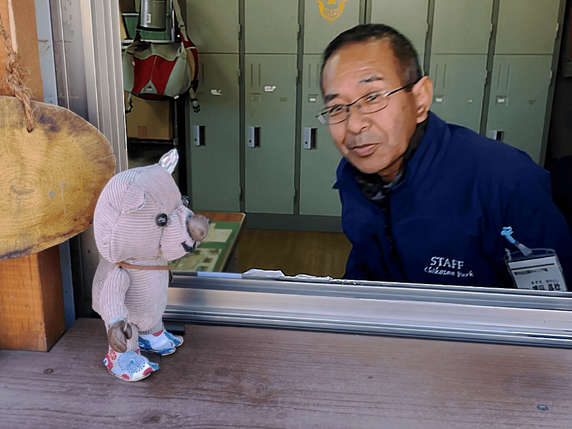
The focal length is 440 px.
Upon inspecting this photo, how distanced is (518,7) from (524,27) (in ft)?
0.45

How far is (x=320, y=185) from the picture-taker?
3642 mm

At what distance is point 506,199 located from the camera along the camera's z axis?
5.22 ft

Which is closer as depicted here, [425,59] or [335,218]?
[425,59]

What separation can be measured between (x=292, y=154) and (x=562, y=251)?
7.58 feet

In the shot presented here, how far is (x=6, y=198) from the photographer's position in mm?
718

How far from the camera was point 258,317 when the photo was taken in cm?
98

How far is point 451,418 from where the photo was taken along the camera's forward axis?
697 millimetres

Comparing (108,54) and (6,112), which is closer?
(6,112)

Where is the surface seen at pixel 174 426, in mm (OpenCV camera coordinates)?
(-167, 318, 663)

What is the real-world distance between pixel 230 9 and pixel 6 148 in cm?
303

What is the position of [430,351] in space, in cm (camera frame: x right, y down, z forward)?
(29, 28, 89)

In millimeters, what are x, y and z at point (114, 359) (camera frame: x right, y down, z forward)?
(-304, 258, 788)

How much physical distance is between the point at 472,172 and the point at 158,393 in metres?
1.35

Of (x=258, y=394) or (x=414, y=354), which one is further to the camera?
(x=414, y=354)

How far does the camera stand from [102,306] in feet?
2.34

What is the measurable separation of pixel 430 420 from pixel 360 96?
1.29m

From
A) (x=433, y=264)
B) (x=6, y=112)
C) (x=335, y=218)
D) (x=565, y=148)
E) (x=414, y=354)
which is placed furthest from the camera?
(x=335, y=218)

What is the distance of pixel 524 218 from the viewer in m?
1.58

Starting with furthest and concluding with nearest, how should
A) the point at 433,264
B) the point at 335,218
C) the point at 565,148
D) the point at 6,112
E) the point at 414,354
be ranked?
1. the point at 335,218
2. the point at 565,148
3. the point at 433,264
4. the point at 414,354
5. the point at 6,112

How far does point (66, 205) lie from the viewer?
77 centimetres

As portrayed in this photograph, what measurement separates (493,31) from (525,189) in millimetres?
1963

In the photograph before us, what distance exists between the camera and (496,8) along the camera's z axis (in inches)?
119
